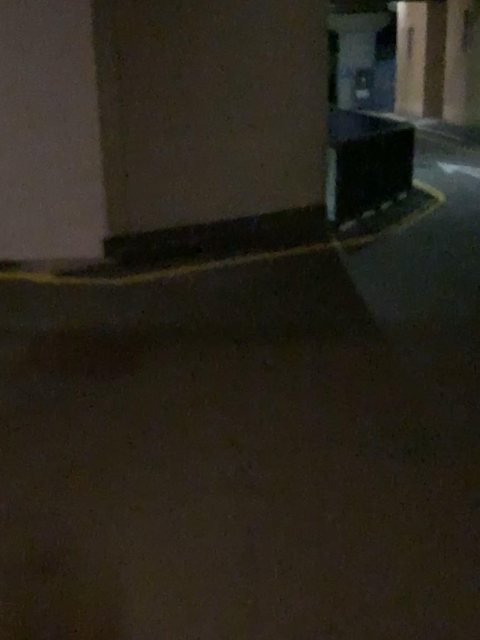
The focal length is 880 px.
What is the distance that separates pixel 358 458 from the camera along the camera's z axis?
3.63 m

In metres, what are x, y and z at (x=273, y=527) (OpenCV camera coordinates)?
(0.12, 0.73, 3.07)

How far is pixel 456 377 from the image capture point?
4.57m

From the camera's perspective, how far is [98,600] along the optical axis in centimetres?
261

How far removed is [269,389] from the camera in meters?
4.49

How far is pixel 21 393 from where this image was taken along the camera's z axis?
4424 mm

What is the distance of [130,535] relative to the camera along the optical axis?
3.01 metres

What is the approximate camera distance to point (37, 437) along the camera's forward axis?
3.88 meters

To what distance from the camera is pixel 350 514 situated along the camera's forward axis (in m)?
3.14

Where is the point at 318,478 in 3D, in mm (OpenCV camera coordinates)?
(309, 629, 3451)

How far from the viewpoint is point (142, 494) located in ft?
10.9

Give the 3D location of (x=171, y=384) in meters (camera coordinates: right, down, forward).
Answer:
(-0.36, 0.34, 4.57)
